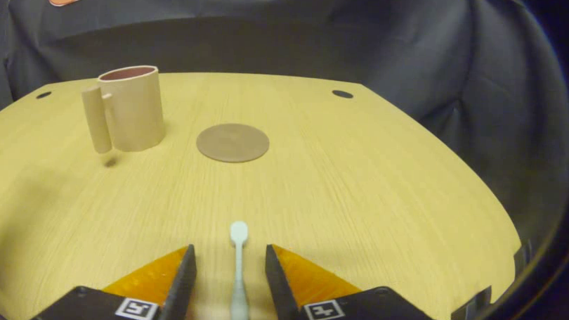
1. How far is the coaster near (232, 143) away from the toothbrush near (239, 296)?
8.0 in
2. Which sits closer to the camera, pixel (71, 85) or the toothbrush near (239, 296), in this frame?
The toothbrush near (239, 296)
3. which of the cup near (128, 107) and the coaster near (232, 143) does the camera see from farther away
The coaster
